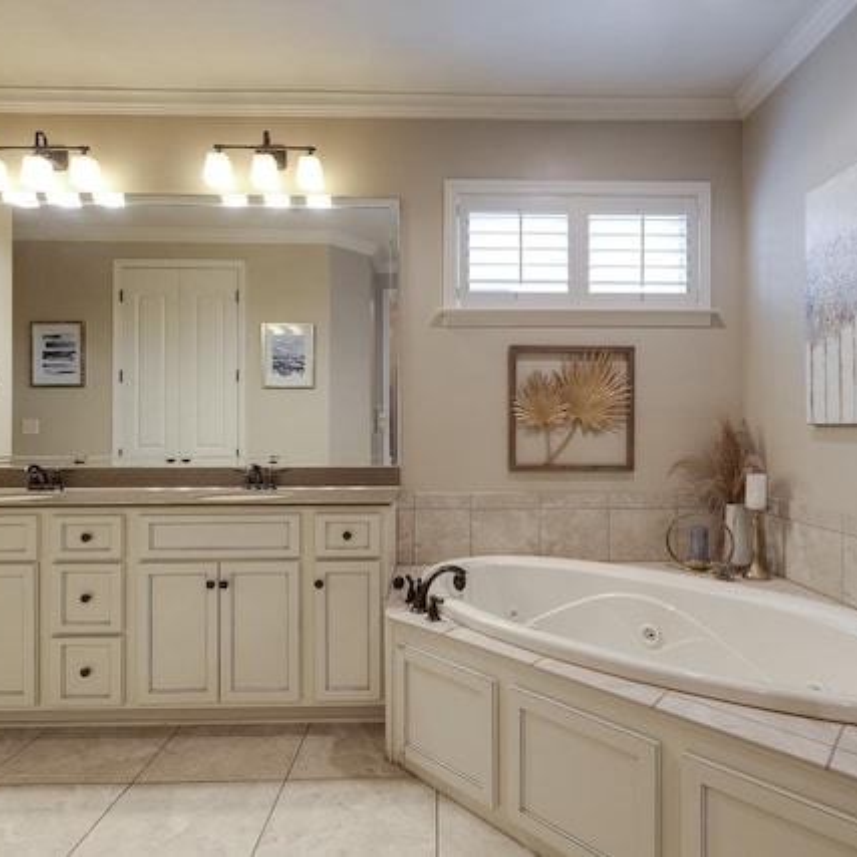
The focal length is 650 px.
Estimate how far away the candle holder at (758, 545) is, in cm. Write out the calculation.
Edge pixels: (758, 510), (758, 581)
Real size ~ 28.3 cm
Size in pixels = 581 - 510 = 71 px
Depth = focal length * real size / size in pixels = 650 * 28.3 / 71 = 259.1 cm
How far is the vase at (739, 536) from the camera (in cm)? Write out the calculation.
Edge pixels: (736, 503), (739, 568)
Real size ~ 27.3 cm
Size in pixels = sqrt((739 - 736)**2 + (568 - 503)**2) = 65 px
Depth = focal length * real size / size in pixels = 650 * 27.3 / 65 = 273.0 cm
